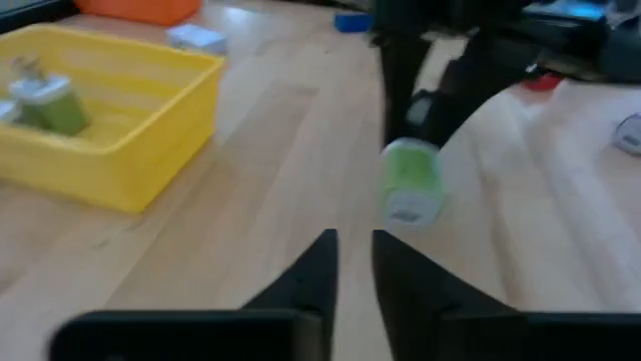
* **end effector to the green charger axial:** 0.046 meters
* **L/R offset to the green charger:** 0.031 meters right
